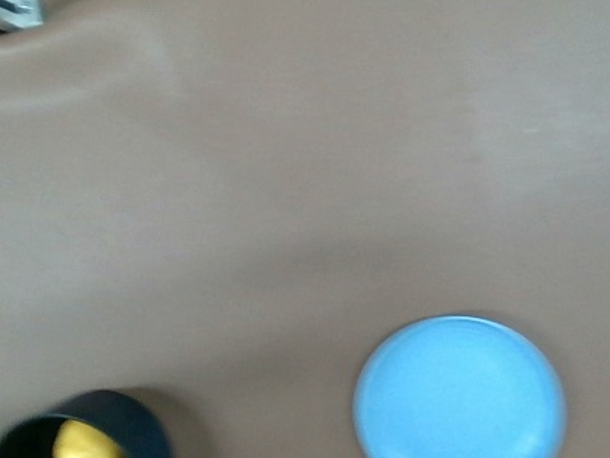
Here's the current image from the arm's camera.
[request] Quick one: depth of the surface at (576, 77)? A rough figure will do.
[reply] Its depth is about 21 inches.
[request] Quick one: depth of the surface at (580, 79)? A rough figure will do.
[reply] Its depth is about 21 inches.
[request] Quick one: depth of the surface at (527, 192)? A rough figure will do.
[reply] Its depth is about 21 inches.
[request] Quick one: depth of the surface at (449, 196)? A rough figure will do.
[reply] Its depth is about 22 inches.
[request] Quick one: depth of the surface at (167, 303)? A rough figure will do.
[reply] Its depth is about 25 inches.
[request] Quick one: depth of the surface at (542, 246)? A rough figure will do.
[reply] Its depth is about 21 inches.
